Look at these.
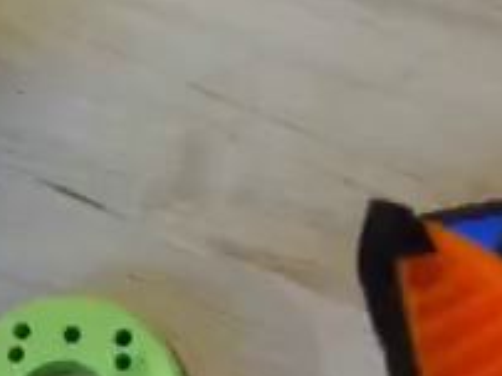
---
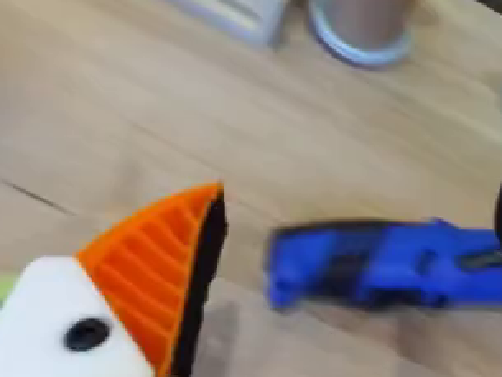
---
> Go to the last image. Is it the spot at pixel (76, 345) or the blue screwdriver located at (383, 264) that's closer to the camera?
It looks like the spot at pixel (76, 345) is nearer.
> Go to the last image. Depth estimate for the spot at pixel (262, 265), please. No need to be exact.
The spot at pixel (262, 265) sits about 36 cm away.
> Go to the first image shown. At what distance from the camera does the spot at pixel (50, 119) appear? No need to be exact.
Its depth is about 38 cm.
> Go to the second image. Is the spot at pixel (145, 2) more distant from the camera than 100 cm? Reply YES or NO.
NO
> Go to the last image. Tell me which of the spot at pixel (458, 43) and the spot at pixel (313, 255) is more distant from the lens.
Farther: the spot at pixel (458, 43)
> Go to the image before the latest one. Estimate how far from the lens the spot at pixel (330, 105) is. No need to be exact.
About 38 cm.
